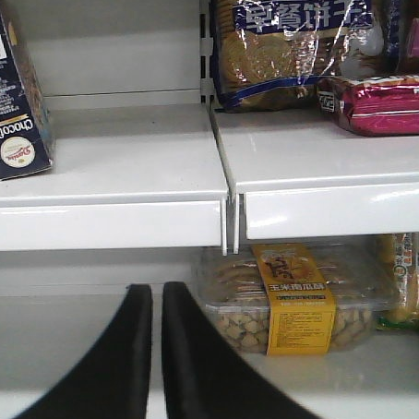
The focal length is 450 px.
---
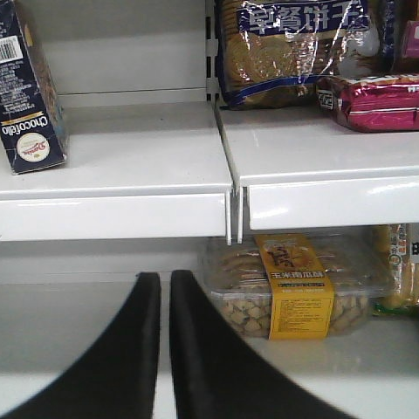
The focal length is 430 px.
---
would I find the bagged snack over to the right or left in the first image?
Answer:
Right.
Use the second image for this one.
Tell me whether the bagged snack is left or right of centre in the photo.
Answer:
Right.
